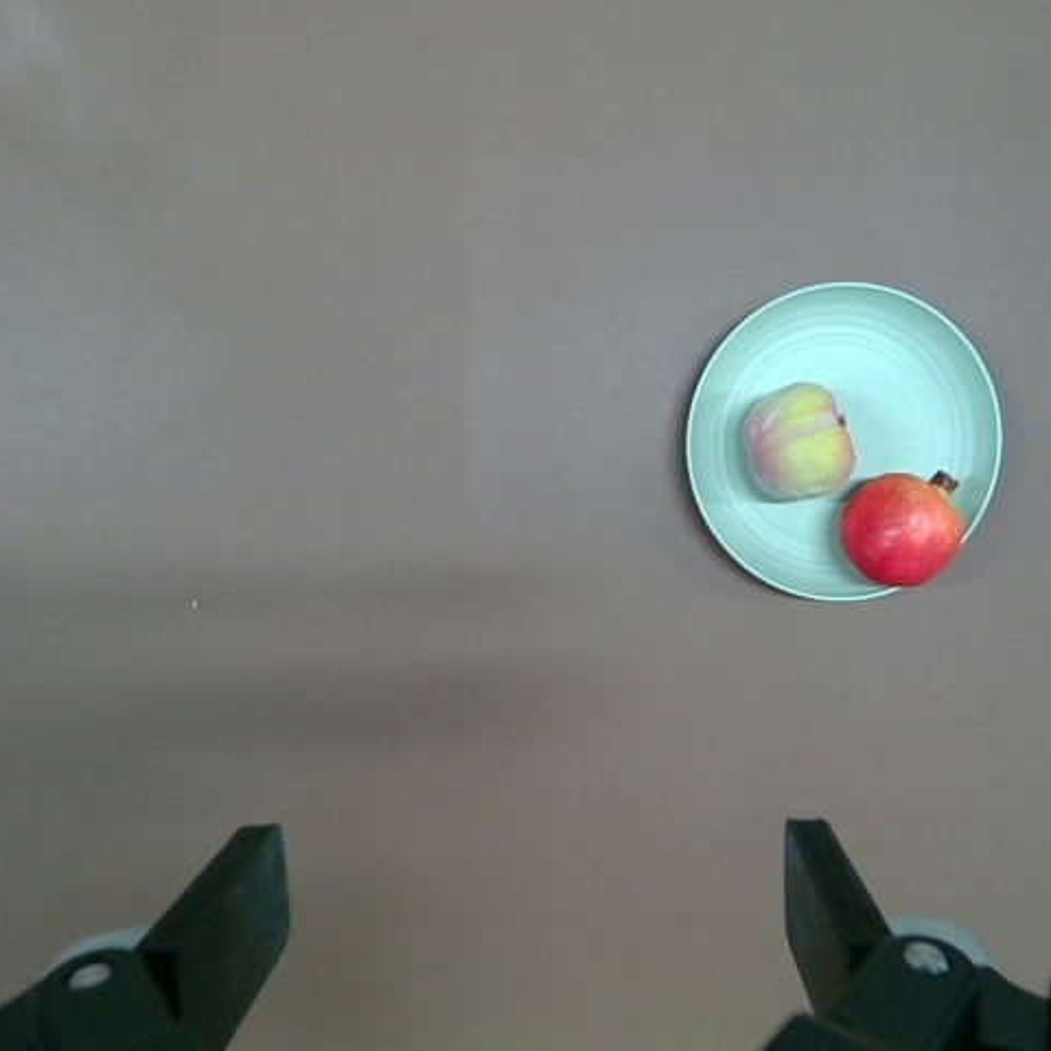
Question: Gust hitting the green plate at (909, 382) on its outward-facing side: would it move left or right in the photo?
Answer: left

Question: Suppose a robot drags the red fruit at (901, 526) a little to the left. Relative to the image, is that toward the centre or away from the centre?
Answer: toward the centre

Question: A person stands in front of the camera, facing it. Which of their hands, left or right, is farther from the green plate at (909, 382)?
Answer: right

